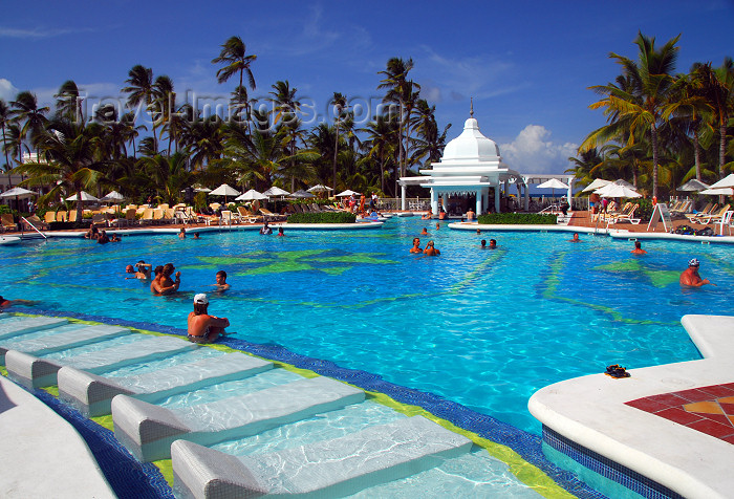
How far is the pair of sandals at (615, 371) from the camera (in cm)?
460.4
